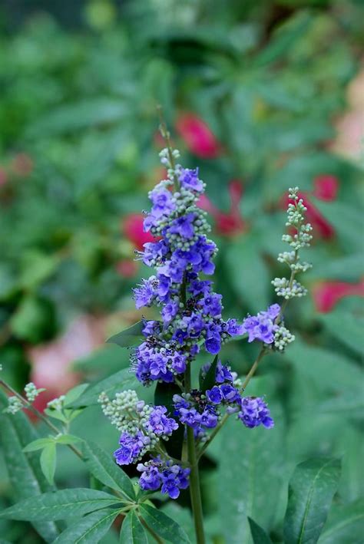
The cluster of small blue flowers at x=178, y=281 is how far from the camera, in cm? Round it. 56 centimetres
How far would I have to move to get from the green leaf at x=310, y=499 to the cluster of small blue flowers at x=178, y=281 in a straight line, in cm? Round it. 16 centimetres
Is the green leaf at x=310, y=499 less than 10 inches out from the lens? no
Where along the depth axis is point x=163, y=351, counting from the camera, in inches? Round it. 22 inches
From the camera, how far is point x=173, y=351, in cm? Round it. 57 centimetres
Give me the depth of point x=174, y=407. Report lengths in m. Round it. 0.58 metres
